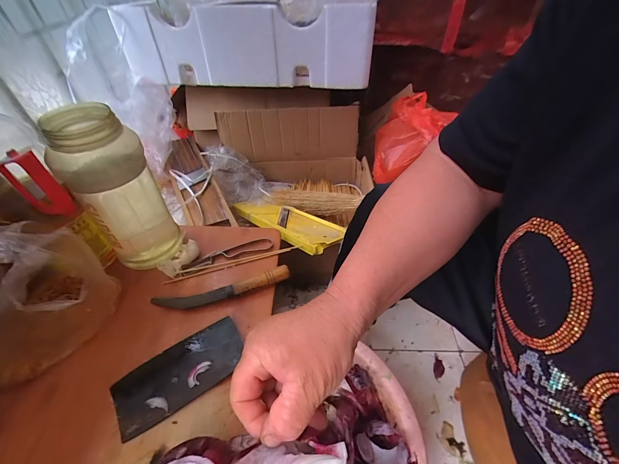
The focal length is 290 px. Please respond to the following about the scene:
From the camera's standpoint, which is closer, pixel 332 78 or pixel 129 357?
pixel 129 357

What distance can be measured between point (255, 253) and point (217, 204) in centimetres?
21.9

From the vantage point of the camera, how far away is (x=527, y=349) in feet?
0.670

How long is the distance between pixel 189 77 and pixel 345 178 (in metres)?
0.500

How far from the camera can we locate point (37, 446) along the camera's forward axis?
34.7 centimetres

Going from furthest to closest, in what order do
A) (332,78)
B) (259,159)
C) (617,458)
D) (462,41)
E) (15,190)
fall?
(462,41) > (259,159) > (332,78) > (15,190) > (617,458)

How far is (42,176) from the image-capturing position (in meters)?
0.387

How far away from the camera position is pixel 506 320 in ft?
0.738

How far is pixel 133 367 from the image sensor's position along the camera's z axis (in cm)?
40.8

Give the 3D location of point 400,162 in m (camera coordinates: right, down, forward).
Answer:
(0.190, -0.147, 0.617)

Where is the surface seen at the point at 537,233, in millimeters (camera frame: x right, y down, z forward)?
(151, 1, 194)

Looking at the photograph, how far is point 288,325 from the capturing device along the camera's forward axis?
21.8cm

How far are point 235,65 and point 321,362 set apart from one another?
0.904 meters

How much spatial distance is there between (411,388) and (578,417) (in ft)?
1.705

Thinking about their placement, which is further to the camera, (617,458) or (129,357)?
(129,357)

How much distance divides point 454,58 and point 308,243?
3.678 ft

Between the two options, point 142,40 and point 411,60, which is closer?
point 142,40

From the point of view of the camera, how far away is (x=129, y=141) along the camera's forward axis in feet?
1.344

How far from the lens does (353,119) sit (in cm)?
78.1

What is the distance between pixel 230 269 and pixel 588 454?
47.1 centimetres

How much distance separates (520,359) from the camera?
0.702ft

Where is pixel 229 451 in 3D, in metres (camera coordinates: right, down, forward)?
(-0.085, 0.234, 0.312)

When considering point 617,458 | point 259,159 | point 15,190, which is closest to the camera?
point 617,458
